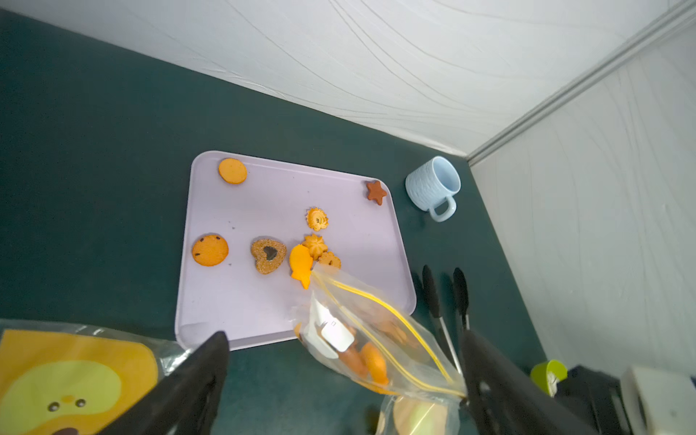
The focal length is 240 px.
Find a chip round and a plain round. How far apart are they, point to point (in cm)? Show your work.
Chip round: at (209, 251), depth ≈ 32.3 cm
Plain round: at (232, 171), depth ≈ 38.3 cm
Difference in the image plane ≈ 10.8 cm
Depth difference = 38.3 - 32.3 = 6.0 cm
Distance = √(difference in the image plane² + depth difference²) = √(10.8² + 6.0²) = 12.4 cm
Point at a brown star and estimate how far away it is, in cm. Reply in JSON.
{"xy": [376, 193], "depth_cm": 51.4}
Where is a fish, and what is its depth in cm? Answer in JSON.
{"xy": [299, 265], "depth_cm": 37.0}
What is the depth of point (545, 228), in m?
0.66
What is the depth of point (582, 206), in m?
0.60
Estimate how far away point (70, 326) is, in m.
0.24
